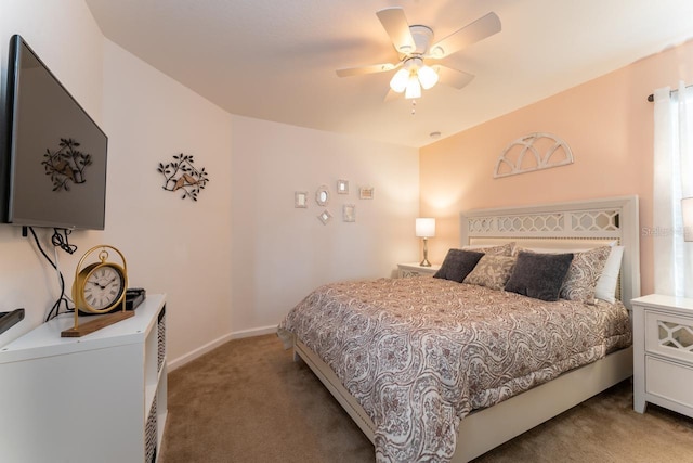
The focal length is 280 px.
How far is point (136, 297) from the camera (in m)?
1.517
